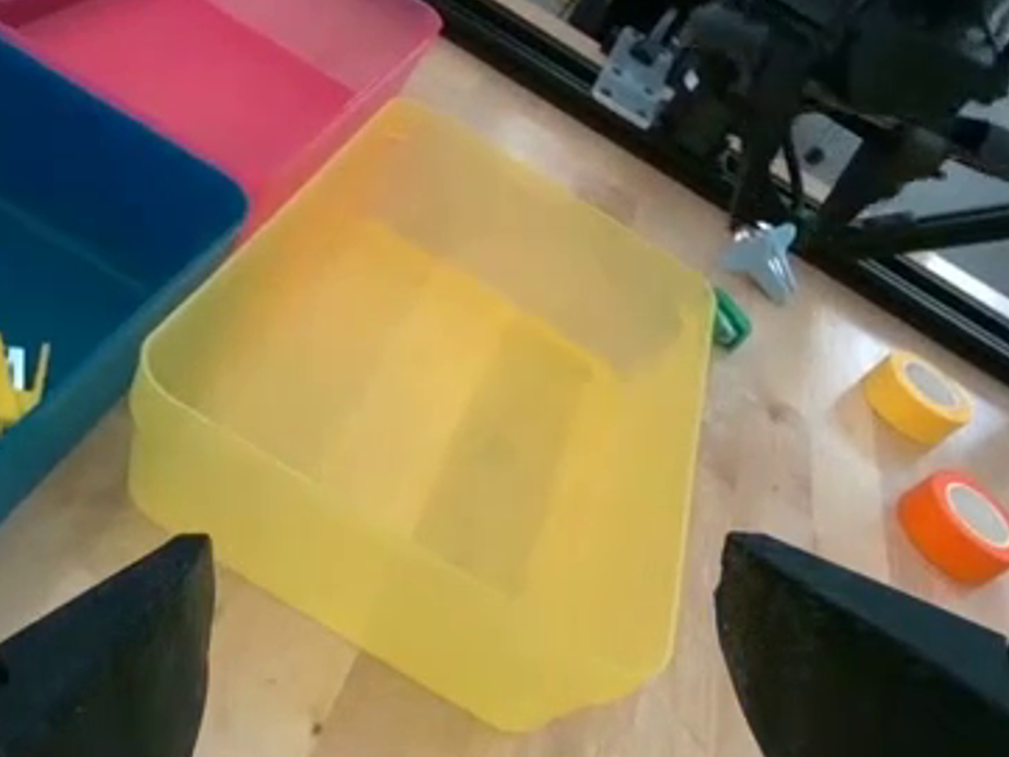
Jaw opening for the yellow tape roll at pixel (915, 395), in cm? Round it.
6 centimetres

